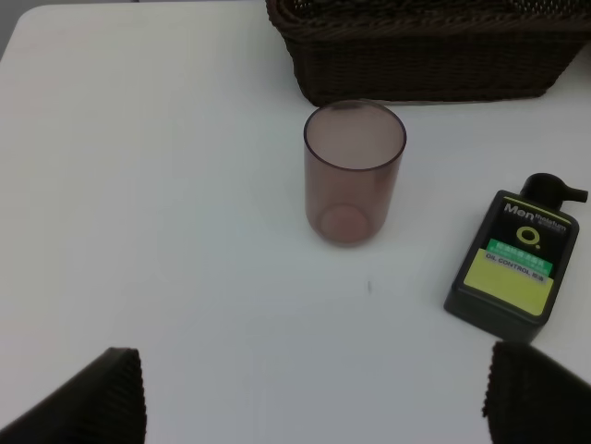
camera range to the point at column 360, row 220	41.8 cm.
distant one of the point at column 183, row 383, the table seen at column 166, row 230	The table seen at column 166, row 230.
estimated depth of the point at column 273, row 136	53.1 cm.
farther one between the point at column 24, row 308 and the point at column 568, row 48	The point at column 568, row 48.
